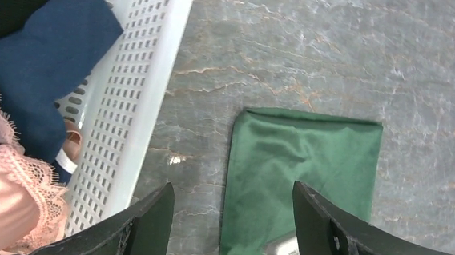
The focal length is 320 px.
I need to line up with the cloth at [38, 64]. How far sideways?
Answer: 15cm to the left
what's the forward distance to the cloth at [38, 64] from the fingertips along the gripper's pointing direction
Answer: About 12cm
